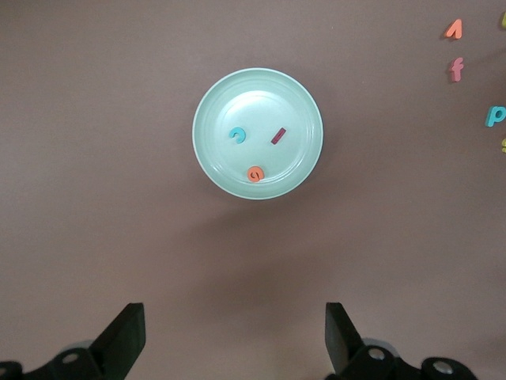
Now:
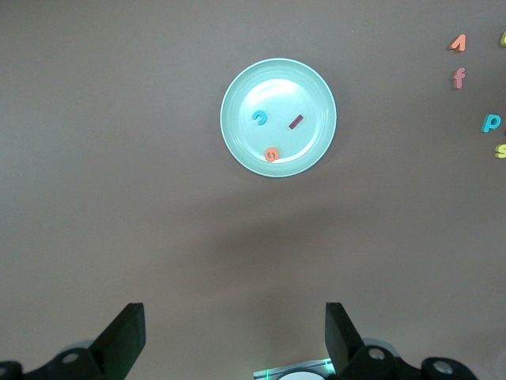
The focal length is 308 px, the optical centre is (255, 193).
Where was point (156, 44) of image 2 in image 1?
[111, 64]
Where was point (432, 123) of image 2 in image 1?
[429, 123]
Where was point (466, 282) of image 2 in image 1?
[477, 286]
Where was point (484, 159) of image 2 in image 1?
[489, 155]
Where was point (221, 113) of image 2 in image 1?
[194, 135]
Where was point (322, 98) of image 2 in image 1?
[304, 107]
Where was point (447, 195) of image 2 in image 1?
[451, 199]
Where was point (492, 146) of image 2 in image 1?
[499, 141]
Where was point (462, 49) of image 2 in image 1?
[458, 36]
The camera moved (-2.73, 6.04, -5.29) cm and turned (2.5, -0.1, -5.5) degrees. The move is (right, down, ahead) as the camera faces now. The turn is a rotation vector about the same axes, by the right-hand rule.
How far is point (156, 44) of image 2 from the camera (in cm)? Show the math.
In image 1: (111, 64)
Lens distortion: small
Corrected for the turn = (111, 64) rotated by (-2.5, 0.1, 5.5) degrees = (126, 67)
Parallax in x = 126 - 156 = -30 px
Pixels from centre = 126 - 255 = -129 px
Depth = (focal length * move right - pixels from centre * move ahead) / parallax = (308 * (-2.73) - (-129) * (-5.29)) / (-30) = (-840.84 - 682.41) / (-30) = -1523.25 / (-30) = 50.8 cm
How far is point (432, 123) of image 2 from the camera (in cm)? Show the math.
In image 1: (429, 123)
Lens distortion: small
Corrected for the turn = (429, 123) rotated by (-2.5, 0.1, 5.5) degrees = (434, 154)
Parallax in y = 154 - 123 = 31 px
Pixels from centre = 154 - 193 = -39 px
Depth = (focal length * move down - pixels from centre * move ahead) / parallax = (308 * 6.04 - (-39) * (-5.29)) / 31 = (1860.32 - 206.31) / 31 = 1654.01 / 31 = 53.4 cm
